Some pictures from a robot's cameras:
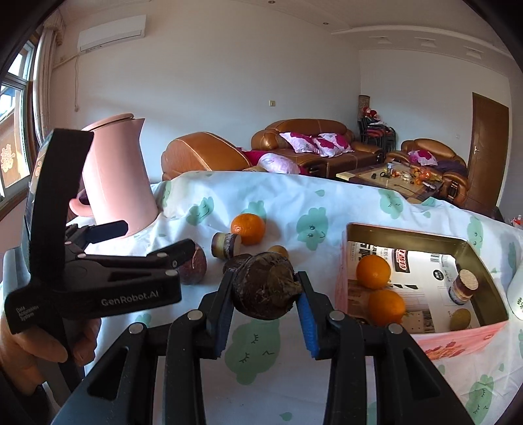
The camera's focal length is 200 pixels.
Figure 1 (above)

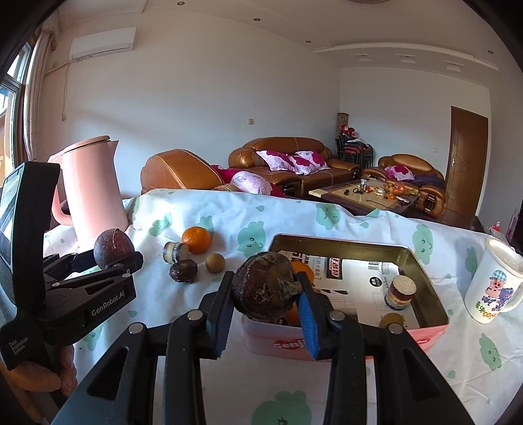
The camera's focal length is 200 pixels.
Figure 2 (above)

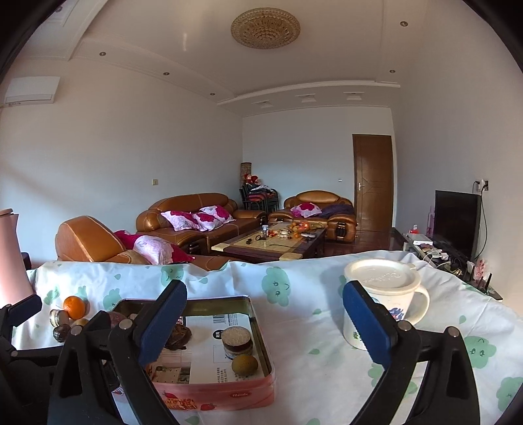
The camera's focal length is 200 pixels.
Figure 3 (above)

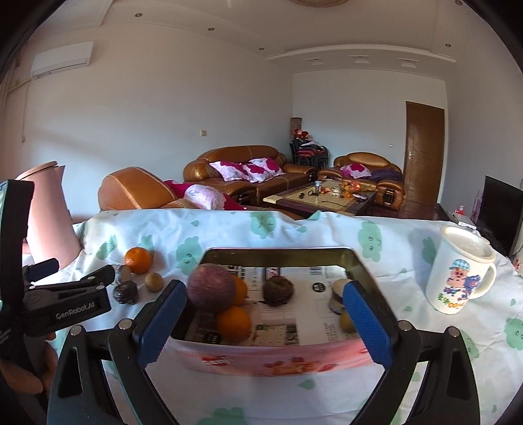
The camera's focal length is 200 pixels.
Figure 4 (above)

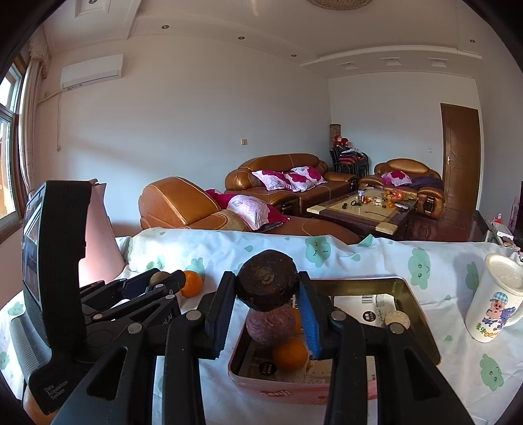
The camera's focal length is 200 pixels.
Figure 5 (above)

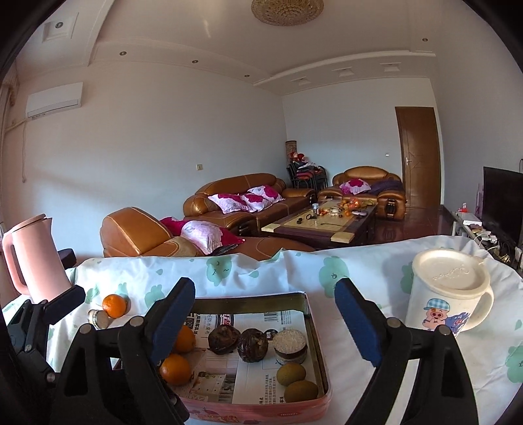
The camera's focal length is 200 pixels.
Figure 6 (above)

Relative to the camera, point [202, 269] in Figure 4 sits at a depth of 17.8 centimetres.
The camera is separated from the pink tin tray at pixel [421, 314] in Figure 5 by 15.4 centimetres.
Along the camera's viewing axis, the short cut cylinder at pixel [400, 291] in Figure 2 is 18.1 centimetres out.
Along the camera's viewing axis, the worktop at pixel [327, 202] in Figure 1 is 27.7 centimetres out.
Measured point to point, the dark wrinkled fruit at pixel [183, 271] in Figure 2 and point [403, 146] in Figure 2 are 448.0 centimetres apart.
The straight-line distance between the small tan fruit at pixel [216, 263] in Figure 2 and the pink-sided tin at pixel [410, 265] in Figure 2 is 27.2 centimetres.
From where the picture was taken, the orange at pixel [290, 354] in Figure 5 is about 16.4 centimetres away.
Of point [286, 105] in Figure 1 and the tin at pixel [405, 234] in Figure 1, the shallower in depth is the tin at pixel [405, 234] in Figure 1.
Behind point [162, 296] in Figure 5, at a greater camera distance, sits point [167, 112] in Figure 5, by 183.3 centimetres.
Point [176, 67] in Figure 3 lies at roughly 213.1 centimetres from the camera.
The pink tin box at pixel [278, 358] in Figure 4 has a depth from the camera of 12.8 centimetres.
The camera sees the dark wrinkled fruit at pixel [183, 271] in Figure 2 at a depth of 23.7 centimetres.
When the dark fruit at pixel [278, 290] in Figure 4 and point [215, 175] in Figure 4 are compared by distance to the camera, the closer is the dark fruit at pixel [278, 290] in Figure 4.
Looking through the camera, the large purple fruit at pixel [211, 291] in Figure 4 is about 16.5 centimetres away.
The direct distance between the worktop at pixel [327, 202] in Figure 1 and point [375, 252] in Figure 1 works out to 9.8 centimetres.
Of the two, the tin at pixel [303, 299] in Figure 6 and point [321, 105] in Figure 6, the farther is point [321, 105] in Figure 6.
